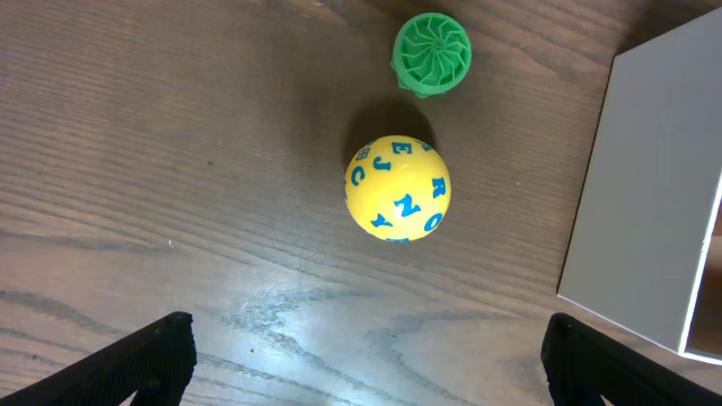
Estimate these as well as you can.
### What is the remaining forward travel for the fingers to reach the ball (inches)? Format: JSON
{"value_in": 4.4}

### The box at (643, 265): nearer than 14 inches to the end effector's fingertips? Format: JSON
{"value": true}

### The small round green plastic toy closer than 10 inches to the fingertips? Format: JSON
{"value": true}

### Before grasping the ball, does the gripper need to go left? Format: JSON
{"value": false}

